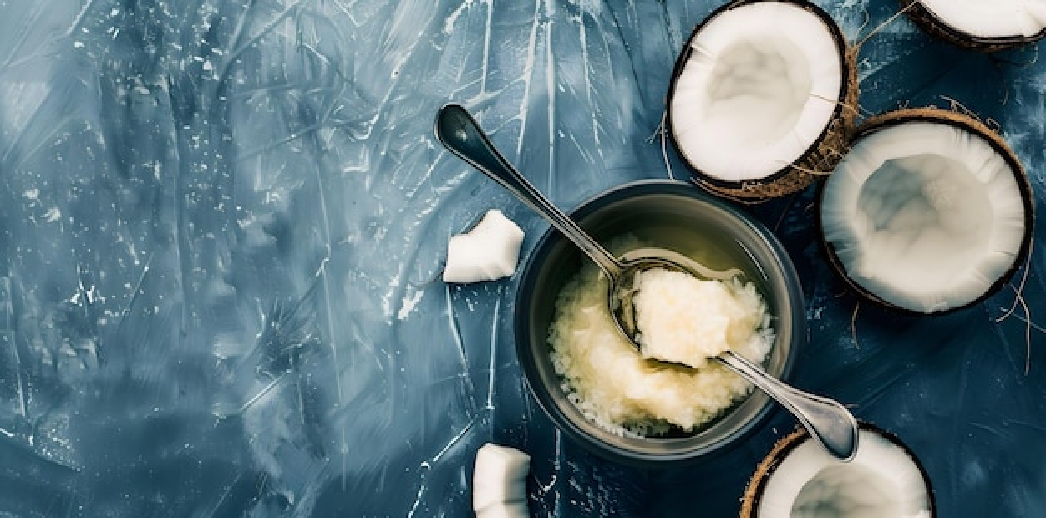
The span of the dark ceramic bowl at (679, 234) from edge to edge is 13.7 cm.
The estimated width of the coconut half with hollow center at (926, 211) is 10.4 cm.
Side to side, the width of the brown coconut husk at (974, 129) is about 10.2 cm.
In this image, the depth of the coconut half with hollow center at (926, 211) is roughly 80.5 cm.
The physical width of the bowl rim at (527, 336) comes out to 13.8 cm.
